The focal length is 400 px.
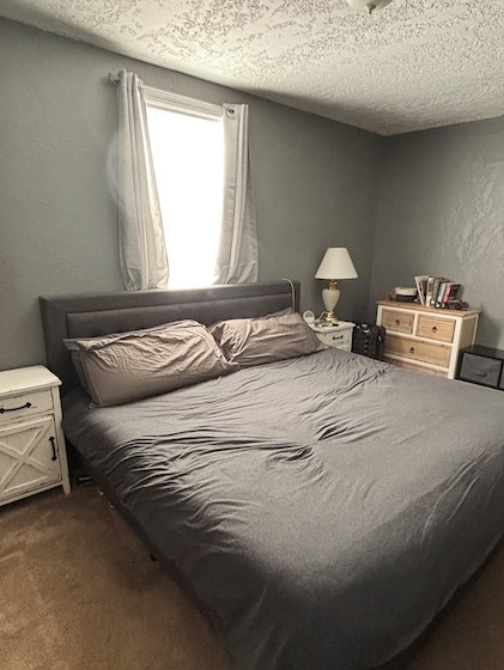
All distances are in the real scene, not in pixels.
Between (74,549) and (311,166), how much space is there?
3.31m

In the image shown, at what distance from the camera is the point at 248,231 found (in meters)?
3.20

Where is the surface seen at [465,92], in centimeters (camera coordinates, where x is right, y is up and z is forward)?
(152, 171, 289)

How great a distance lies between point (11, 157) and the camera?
87.0 inches

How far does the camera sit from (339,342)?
3664 mm

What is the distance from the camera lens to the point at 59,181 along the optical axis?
2.37 metres

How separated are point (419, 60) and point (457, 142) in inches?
59.2

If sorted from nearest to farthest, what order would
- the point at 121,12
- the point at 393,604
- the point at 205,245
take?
the point at 393,604, the point at 121,12, the point at 205,245

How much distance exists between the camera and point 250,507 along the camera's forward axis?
4.11 feet

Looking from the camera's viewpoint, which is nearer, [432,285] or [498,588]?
[498,588]

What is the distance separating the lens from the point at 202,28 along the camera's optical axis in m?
2.12

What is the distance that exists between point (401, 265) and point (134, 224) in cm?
276

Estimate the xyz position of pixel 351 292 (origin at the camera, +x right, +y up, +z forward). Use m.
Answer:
(1.07, 0.44, 4.27)

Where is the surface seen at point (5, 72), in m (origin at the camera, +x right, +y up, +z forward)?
(-1.23, 1.31, 2.15)

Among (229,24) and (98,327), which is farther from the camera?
(98,327)

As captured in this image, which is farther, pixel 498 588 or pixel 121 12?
pixel 121 12

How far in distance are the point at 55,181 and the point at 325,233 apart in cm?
234

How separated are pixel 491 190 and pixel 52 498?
158 inches

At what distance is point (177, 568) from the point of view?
1377mm

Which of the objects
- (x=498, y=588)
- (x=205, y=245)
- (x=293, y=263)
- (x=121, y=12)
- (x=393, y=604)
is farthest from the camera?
(x=293, y=263)

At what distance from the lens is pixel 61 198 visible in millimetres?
2388

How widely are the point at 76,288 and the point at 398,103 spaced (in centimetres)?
274

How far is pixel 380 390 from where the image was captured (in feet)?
7.46
